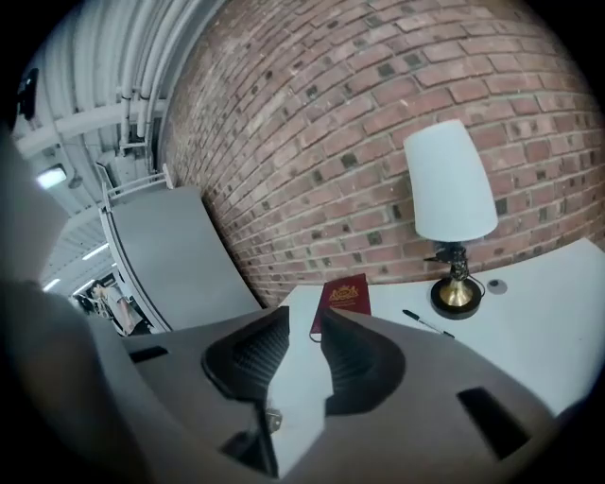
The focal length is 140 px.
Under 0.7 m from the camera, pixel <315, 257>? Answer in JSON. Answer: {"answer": true}
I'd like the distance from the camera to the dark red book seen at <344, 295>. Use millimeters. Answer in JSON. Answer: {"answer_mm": 407}
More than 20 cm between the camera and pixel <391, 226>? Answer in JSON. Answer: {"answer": true}
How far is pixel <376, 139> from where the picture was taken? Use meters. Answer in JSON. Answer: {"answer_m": 0.288}
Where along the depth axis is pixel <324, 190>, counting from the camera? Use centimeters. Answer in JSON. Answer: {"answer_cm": 41.8}
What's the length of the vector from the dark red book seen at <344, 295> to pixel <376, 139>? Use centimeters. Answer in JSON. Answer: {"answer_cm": 44.0}
